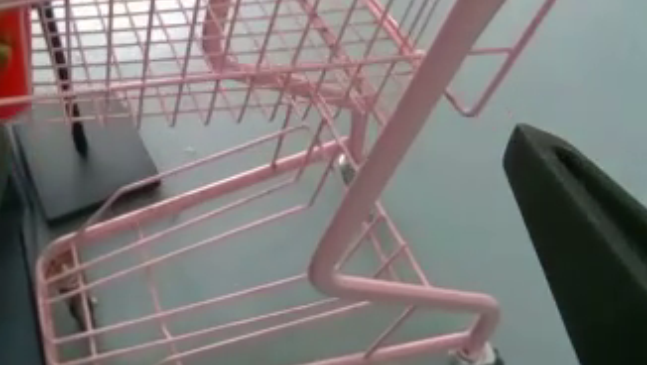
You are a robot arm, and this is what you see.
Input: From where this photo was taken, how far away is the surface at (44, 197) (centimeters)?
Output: 110.2
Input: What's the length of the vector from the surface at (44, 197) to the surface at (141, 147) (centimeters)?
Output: 22.0
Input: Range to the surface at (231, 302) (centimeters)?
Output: 105.2
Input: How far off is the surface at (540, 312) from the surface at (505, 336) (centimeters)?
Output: 8.1
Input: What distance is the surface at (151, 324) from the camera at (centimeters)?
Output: 100.6
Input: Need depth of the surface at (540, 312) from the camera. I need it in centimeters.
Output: 114.1
